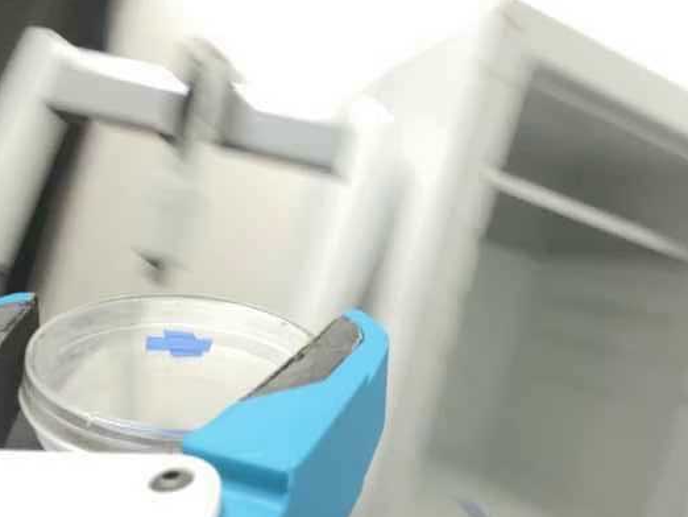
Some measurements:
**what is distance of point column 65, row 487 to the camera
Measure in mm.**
64 mm

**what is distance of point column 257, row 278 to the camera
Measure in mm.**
1214 mm

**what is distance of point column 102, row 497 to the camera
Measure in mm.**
63 mm

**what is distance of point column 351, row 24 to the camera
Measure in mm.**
1253 mm

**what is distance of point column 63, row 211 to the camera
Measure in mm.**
1260 mm

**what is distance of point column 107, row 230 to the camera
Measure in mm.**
1249 mm

